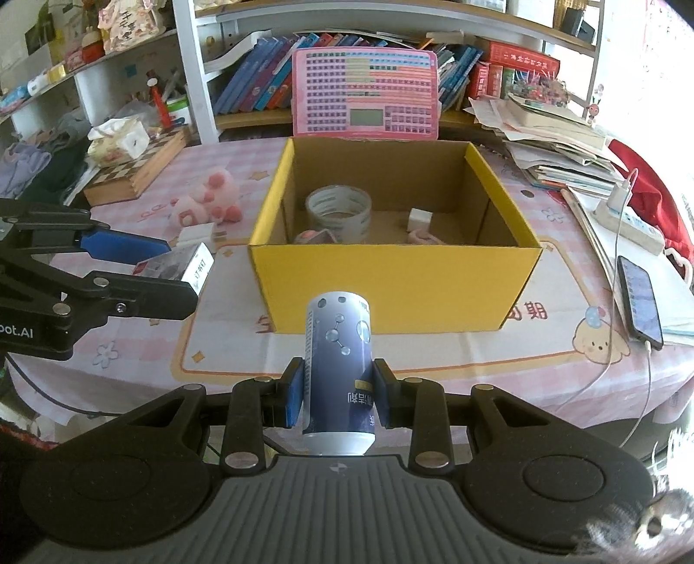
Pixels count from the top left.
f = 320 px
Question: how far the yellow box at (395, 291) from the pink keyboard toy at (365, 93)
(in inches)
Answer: ~21.0 in.

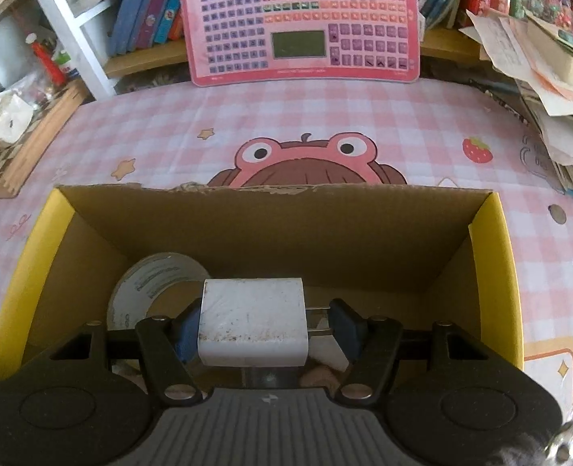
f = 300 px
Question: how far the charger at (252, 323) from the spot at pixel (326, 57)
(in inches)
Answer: ~13.7 in.

